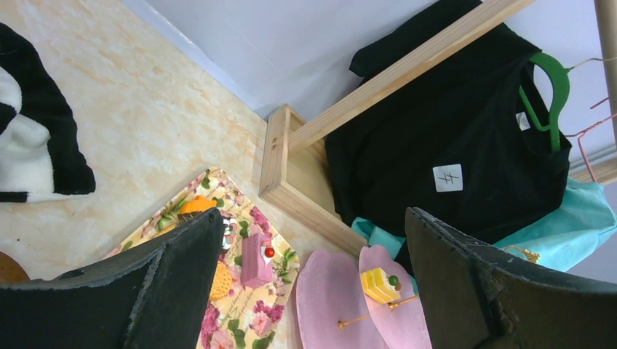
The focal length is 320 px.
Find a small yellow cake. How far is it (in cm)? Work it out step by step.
Location: (377, 287)
Edge pixels: (365, 293), (388, 281)
Size in the image = sqrt((388 - 365)^2 + (293 - 281)^2) = 26 px
Actual size: about 3.7 cm
Depth = focal length * actual size / size in the image = 320 * 3.7 / 26 = 45.5 cm
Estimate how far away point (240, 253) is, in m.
0.439
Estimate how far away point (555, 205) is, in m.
0.504
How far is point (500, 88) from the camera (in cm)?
52.5
